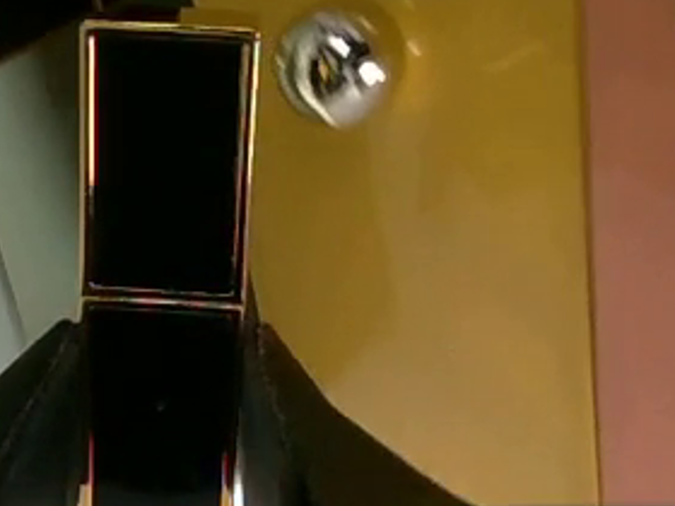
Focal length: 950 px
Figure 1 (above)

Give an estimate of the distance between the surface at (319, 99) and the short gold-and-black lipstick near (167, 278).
2.0 inches
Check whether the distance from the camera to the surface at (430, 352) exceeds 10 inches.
no
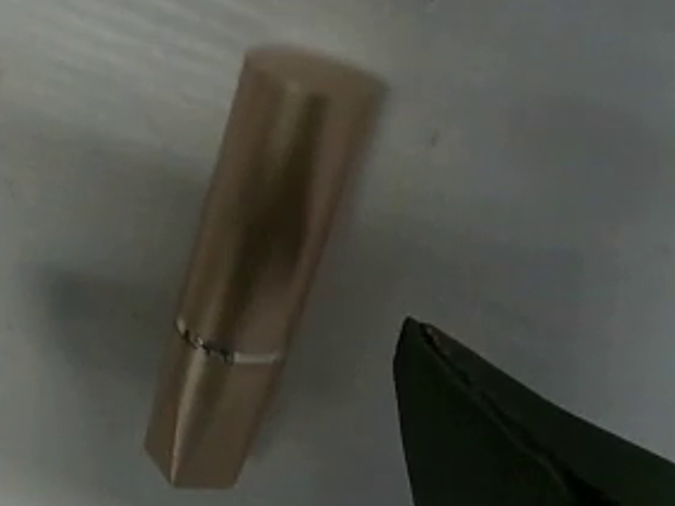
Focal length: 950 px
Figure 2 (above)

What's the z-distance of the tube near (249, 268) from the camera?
6.0 inches
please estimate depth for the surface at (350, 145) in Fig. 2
6.0 inches
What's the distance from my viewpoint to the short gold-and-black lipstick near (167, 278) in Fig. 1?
5.0 inches
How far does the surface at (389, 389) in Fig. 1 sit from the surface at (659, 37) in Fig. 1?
3.8 inches
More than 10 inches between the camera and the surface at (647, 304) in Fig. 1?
no
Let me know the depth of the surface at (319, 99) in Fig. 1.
6.4 inches
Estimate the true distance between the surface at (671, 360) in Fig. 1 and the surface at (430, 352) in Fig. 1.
1.9 inches
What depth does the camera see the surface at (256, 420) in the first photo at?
4.5 inches
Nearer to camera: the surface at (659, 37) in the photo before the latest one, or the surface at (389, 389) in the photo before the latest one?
the surface at (659, 37) in the photo before the latest one
